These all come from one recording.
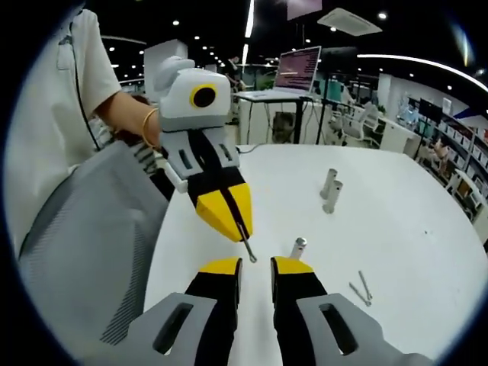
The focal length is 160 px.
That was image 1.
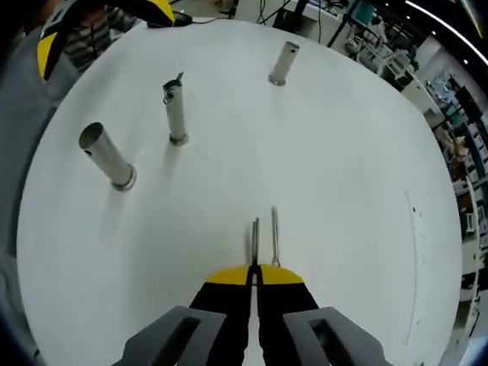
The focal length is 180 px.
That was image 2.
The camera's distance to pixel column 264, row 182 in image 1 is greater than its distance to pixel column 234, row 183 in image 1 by 0.229 metres.
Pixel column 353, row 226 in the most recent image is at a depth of 0.165 metres.
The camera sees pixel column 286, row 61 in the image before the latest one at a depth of 0.649 metres.
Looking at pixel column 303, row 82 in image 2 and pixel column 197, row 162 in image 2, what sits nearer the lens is pixel column 197, row 162 in image 2.
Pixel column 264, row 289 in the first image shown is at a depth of 0.178 metres.
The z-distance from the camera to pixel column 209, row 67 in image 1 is 4.240 metres.
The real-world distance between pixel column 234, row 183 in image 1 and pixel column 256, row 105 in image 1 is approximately 1.883 metres.
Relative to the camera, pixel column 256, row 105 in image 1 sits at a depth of 1.762 metres.
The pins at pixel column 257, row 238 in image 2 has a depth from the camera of 0.138 metres.
